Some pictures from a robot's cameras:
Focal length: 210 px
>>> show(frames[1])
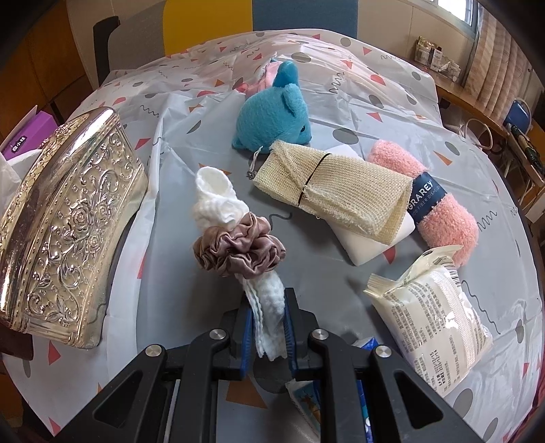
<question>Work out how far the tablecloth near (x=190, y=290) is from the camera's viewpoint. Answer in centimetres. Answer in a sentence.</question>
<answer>It's roughly 13.4 centimeters from the lens.</answer>
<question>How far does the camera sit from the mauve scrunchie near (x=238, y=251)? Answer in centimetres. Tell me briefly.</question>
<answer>Around 9.8 centimeters.</answer>
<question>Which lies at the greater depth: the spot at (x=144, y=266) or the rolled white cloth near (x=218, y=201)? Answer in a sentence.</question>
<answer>It's the spot at (x=144, y=266).</answer>
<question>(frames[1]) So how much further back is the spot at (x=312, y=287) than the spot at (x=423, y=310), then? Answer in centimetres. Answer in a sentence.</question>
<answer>The gap is 4.3 centimeters.</answer>
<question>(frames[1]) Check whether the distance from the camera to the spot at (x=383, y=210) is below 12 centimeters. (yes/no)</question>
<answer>Yes</answer>
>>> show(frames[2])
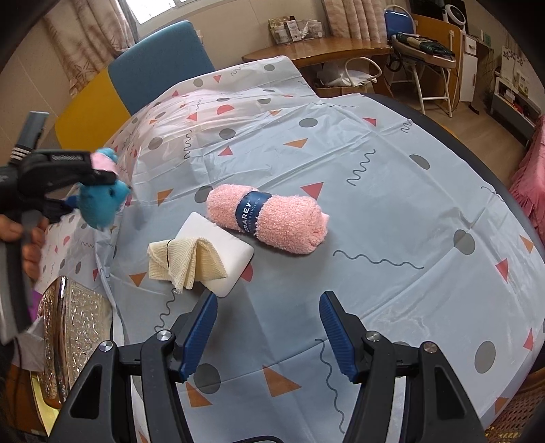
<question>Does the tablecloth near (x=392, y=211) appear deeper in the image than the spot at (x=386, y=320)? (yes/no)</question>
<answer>Yes</answer>
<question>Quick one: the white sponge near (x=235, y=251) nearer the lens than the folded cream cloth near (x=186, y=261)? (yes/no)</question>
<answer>No</answer>
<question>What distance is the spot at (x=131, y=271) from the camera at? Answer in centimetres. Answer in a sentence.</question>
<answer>It's roughly 25.6 centimeters from the lens.</answer>
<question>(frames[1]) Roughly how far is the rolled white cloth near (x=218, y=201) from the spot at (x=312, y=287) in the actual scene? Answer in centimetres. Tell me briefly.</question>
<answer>8.1 centimeters</answer>
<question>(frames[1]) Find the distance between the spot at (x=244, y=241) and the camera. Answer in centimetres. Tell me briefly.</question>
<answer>Somewhere near 9.7 centimeters.</answer>
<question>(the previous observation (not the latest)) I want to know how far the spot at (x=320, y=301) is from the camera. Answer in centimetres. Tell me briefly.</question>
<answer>Somewhere near 12.8 centimeters.</answer>
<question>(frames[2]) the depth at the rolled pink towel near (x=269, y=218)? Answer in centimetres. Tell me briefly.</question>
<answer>Depth: 18.4 centimeters.</answer>
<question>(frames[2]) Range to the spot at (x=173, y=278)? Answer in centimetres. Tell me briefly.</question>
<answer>Close to 16.7 centimeters.</answer>
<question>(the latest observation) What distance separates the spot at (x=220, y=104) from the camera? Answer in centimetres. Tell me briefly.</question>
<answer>About 37.0 centimeters from the camera.</answer>
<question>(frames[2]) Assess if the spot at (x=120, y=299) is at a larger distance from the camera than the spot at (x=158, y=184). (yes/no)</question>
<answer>No</answer>
